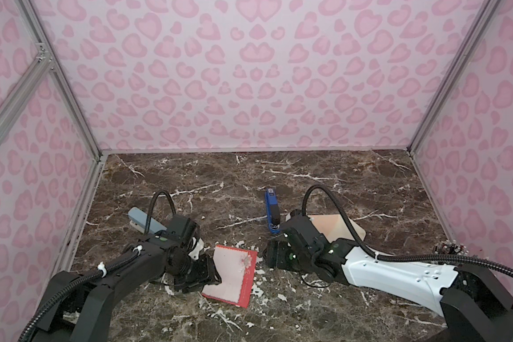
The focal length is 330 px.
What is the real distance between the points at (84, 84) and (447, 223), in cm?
124.7
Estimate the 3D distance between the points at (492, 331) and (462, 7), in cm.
83.6
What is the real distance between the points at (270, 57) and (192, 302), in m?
0.73
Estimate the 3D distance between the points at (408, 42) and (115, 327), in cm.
111.9
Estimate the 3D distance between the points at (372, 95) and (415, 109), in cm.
17.0
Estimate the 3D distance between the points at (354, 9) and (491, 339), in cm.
80.6
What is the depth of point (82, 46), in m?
0.96
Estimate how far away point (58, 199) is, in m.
1.04
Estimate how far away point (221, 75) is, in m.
1.04
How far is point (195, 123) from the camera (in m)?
1.18
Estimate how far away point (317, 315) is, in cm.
85.5
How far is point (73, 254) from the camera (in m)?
0.98
